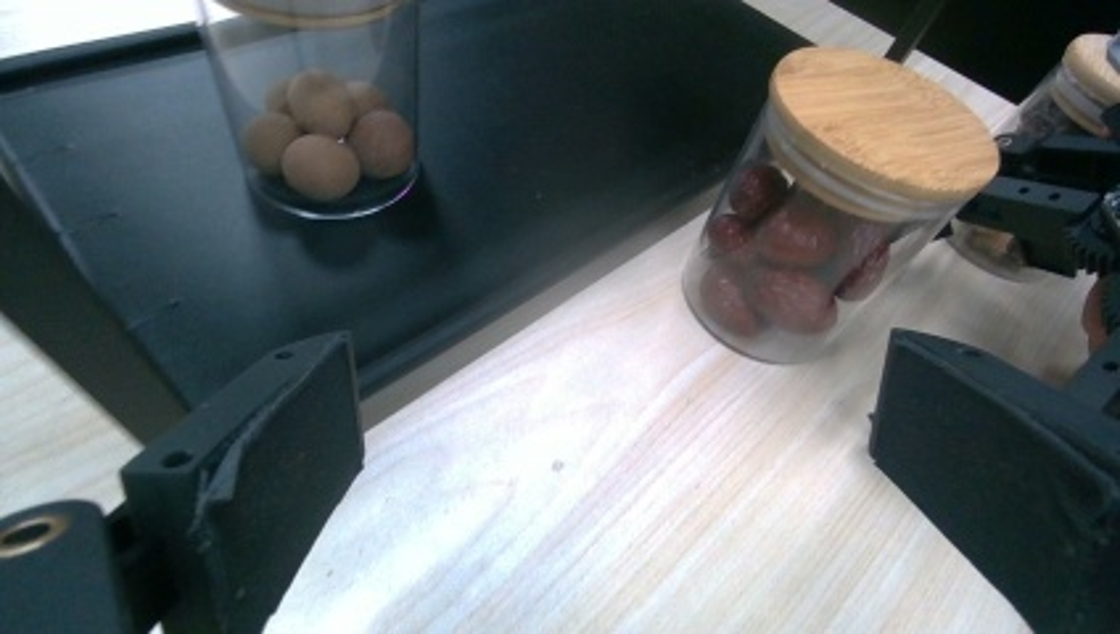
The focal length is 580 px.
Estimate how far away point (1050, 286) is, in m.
0.271
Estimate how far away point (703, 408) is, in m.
0.198
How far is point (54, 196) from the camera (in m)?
0.191
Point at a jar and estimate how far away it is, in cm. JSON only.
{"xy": [822, 223], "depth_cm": 16.7}
